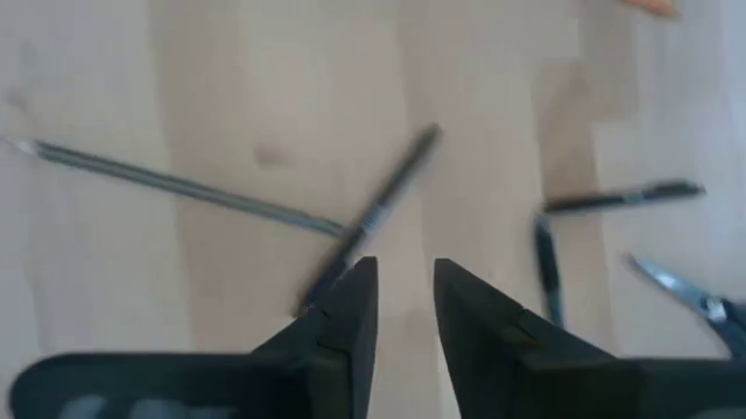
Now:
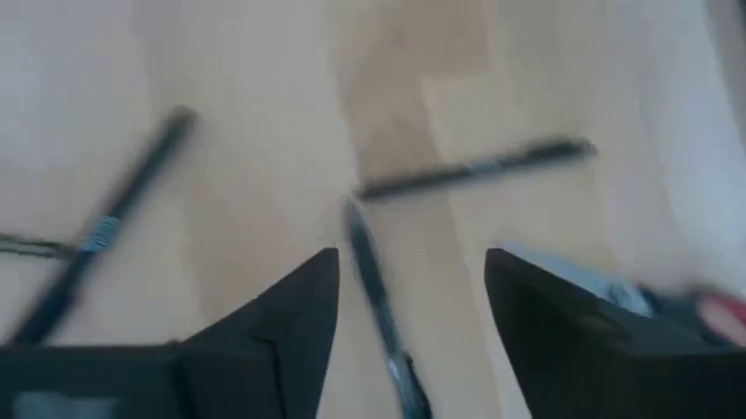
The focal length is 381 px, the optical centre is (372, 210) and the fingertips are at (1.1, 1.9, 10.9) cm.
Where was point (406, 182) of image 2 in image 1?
[575, 202]
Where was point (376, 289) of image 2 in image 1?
[550, 282]
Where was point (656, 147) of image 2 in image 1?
out of view
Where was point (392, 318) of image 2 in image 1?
[559, 303]
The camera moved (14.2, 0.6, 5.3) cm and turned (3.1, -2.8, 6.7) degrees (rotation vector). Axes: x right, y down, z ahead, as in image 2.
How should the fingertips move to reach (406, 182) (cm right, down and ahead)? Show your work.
Same point in image 1: (575, 202)
Lens distortion: small
Without the rotation = (575, 202) rotated by (-3.1, 2.8, -6.7) degrees = (598, 197)
Shift in x = 598 − 406 = 192 px
Pixels from centre = 598 − 372 = 226 px
Depth = (focal length × move right − pixels from centre × move ahead) ÷ shift = (381 × 14.2 − 226 × 5.3) ÷ 192 = (5410.2 − 1197.8) ÷ 192 = 4212.4 ÷ 192 = 21.9 cm
Right of the camera = (x − centre x) × depth ÷ focal length = (406 − 372) × 21.9 ÷ 381 = 2.0 cm
Down from the camera = (y − centre y) × depth ÷ focal length = (182 − 210) × 21.9 ÷ 381 = -1.6 cm
From the fingertips = (right, down, depth) − fingertips = (2.0, -1.6, 21.9) − (1.1, 1.9, 10.9) = (0.9, -3.5, 11.0) cm
Between the fingers? no
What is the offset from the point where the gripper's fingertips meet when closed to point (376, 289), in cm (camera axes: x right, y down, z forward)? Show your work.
Same point in image 1: (550, 282)
Lens distortion: small
Without the rotation = (550, 282) rotated by (-3.1, 2.8, -6.7) degrees = (584, 282)
Shift in x = 584 − 376 = 208 px
Pixels from centre = 584 − 372 = 212 px
Depth = (focal length × move right − pixels from centre × move ahead) ÷ shift = (381 × 14.2 − 212 × 5.3) ÷ 208 = (5410.2 − 1123.6) ÷ 208 = 4286.6 ÷ 208 = 20.6 cm
Right of the camera = (x − centre x) × depth ÷ focal length = (376 − 372) × 20.6 ÷ 381 = 0.2 cm
Down from the camera = (y − centre y) × depth ÷ focal length = (289 − 210) × 20.6 ÷ 381 = 4.3 cm
From the fingertips = (right, down, depth) − fingertips = (0.2, 4.3, 20.6) − (1.1, 1.9, 10.9) = (-0.9, 2.4, 9.7) cm
Between the fingers? no
